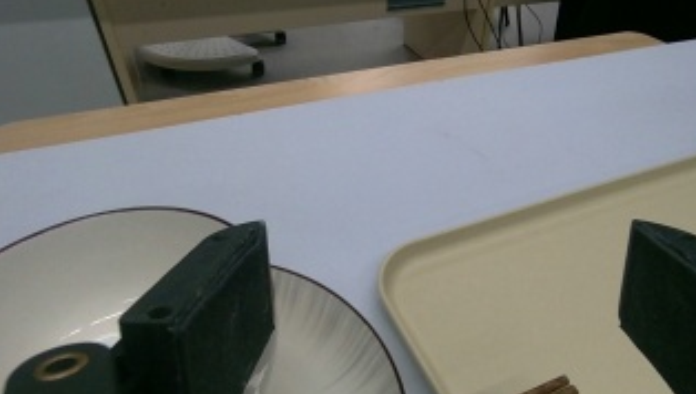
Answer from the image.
depth to pixel 278,379 (inches):
8.4
lens-to-pixel 295,182 distance (inches):
13.7
pixel 311,38 depth estimate (inches):
86.5
straight-line distance pixel 278,379 to pixel 462,125 (inches):
10.9
proximity winner pixel 45,346 vs pixel 333,180:
pixel 45,346
viewer distance to pixel 462,125 (inches):
16.2
range to pixel 681,167 (inches):
13.5
